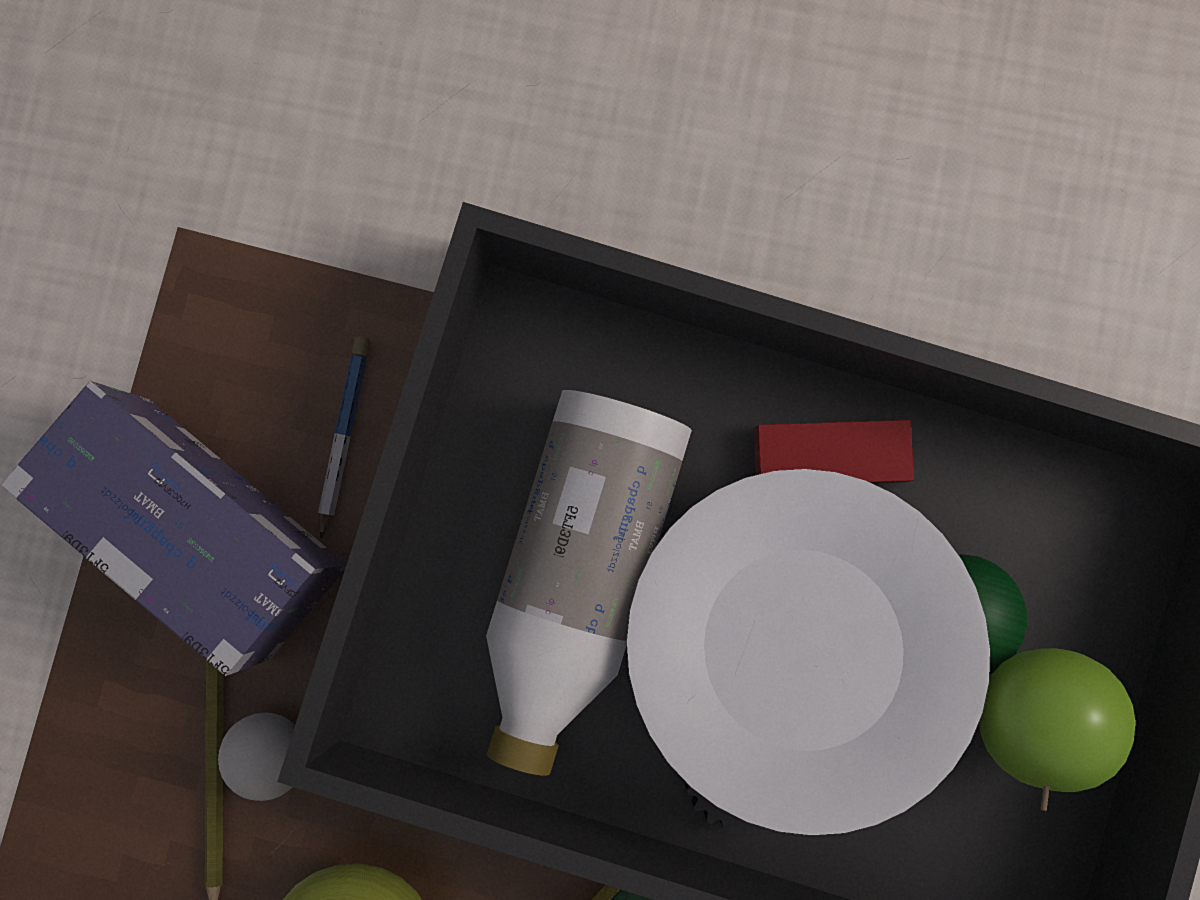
Operator: Which one is deeper in the image, the spot at (595, 855) or the spot at (633, 245)? Return JSON.
Robot: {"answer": "spot at (633, 245)"}
Operator: At what distance from the camera does the bottle seen at (577, 568) appear (centimetres)? Return JSON.
Robot: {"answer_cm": 54.6}
Operator: What's the depth of the pencil seen at (343, 431) in this frame (centimetres)? Return JSON.
Robot: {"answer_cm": 60.8}
Operator: How far away from the viewer does the ball seen at (256, 756) sit (centimetres)? Return JSON.
Robot: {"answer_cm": 56.6}
Operator: Depth estimate for the box seen at (174, 527), please. [centimetres] Return JSON.
Robot: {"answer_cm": 53.8}
